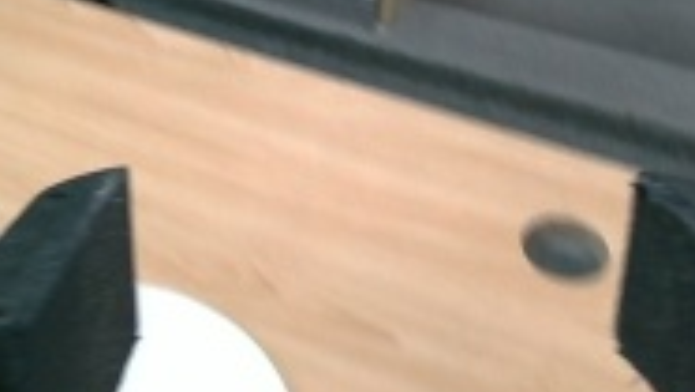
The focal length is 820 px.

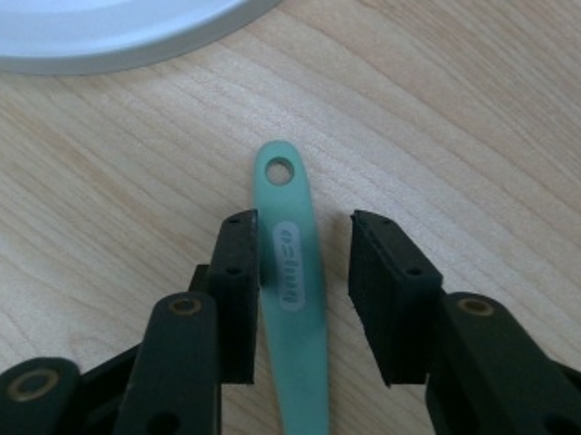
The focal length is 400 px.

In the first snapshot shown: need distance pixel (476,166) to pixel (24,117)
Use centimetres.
30.1
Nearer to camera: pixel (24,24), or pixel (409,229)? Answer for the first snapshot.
pixel (409,229)
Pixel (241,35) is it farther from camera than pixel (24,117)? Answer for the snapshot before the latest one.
yes
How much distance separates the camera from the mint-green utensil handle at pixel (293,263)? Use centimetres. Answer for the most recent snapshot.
10.1
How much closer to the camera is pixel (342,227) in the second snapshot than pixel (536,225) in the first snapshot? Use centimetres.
36.7
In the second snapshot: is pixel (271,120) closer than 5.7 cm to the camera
no
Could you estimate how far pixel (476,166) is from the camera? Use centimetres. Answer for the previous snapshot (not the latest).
51.9
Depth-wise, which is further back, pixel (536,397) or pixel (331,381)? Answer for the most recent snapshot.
pixel (331,381)
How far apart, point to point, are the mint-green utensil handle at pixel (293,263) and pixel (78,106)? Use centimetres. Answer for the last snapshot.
7.8
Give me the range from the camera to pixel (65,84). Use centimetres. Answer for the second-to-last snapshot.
56.4
